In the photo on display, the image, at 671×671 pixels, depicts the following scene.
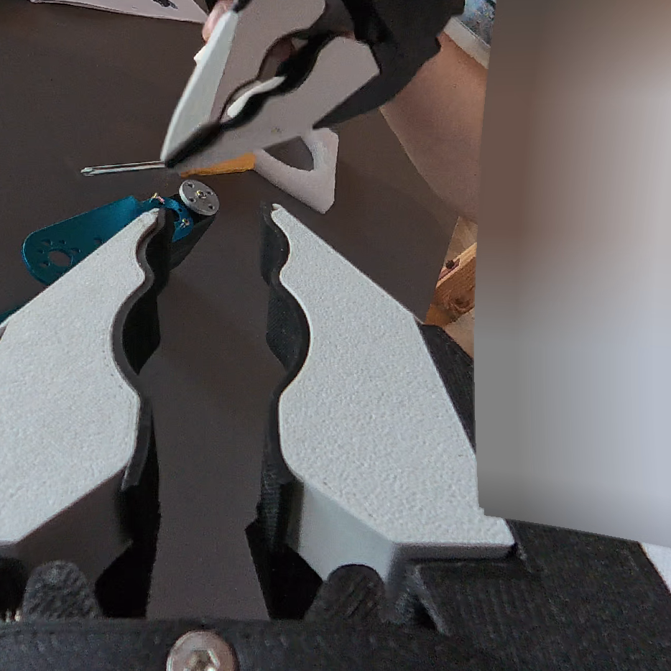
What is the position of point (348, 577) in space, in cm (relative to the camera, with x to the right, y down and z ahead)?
(0.0, 2.4, 6.5)

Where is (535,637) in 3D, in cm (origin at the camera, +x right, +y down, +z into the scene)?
(1.8, 2.8, 6.5)

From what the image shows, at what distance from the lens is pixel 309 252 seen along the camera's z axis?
0.374ft

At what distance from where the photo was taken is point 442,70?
0.35 meters

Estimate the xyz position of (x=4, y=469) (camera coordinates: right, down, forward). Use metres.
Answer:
(-0.041, 0.016, 0.068)

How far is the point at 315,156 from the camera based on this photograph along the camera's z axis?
1.552 ft

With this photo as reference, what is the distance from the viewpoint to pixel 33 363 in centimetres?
8.2

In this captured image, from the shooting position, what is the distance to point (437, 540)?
7.1 cm

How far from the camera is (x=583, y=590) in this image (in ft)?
0.23

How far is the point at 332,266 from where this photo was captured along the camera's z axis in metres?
0.11

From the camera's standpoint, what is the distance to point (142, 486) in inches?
2.84

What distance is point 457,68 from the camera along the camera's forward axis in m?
0.35
